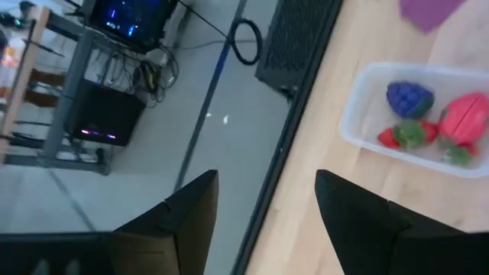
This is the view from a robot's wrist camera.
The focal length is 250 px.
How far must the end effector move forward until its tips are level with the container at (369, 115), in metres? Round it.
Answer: 0.28
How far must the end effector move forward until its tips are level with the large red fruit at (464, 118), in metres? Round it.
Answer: 0.18
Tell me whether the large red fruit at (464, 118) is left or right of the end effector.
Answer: right
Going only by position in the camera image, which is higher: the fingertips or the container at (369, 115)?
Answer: the container at (369, 115)
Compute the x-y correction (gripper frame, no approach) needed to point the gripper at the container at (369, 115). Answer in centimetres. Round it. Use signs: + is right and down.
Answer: +18, +4
